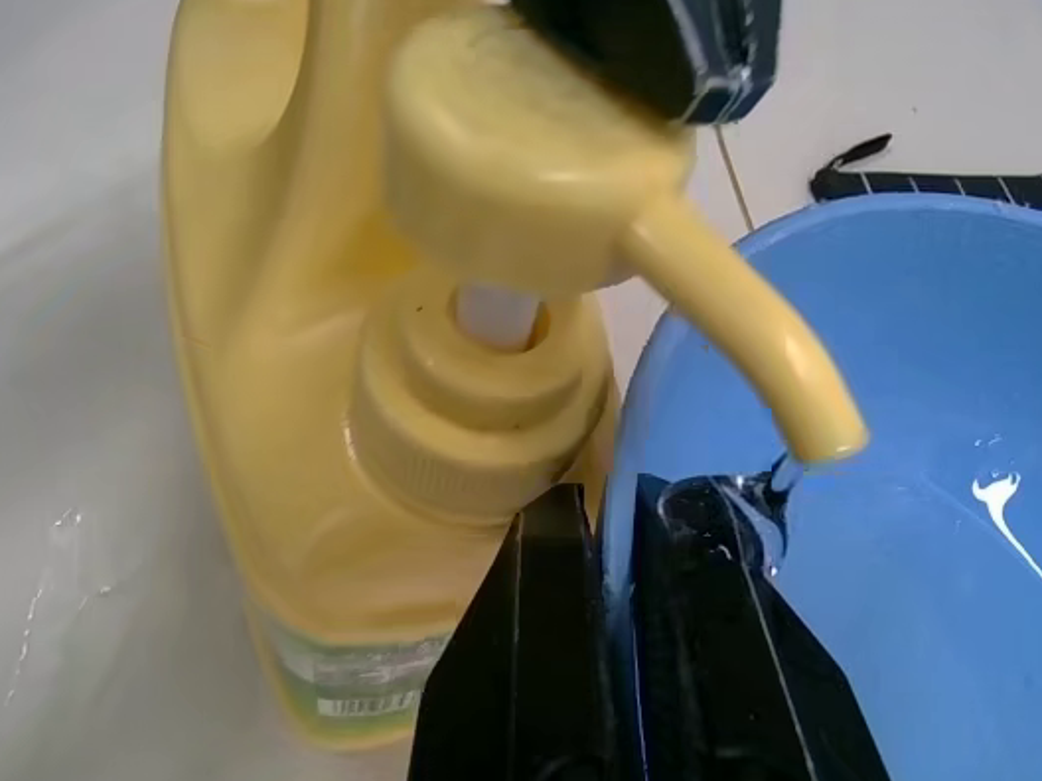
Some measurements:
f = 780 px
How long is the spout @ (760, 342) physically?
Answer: 2.8 cm
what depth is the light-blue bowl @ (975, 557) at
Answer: 14.7 cm
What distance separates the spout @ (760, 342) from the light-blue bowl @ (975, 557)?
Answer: 10.8 cm
